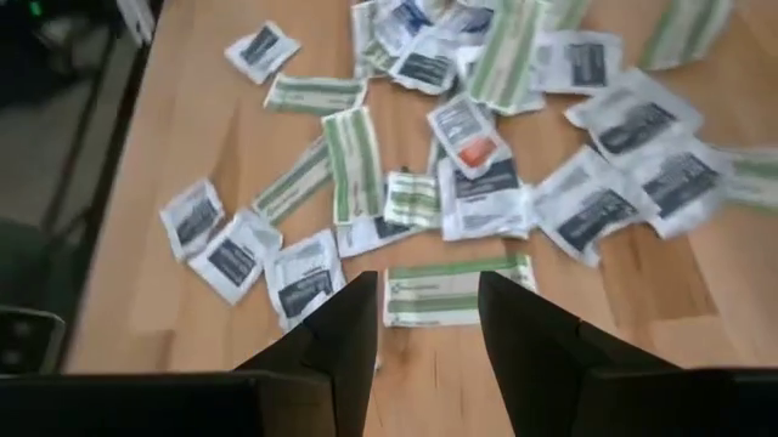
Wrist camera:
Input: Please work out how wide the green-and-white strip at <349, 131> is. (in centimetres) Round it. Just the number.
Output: 3
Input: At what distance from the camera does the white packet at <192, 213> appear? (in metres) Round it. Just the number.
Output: 0.30
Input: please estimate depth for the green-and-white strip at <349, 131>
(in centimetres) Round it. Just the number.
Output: 28
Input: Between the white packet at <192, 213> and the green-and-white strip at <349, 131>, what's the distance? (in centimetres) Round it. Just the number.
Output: 14
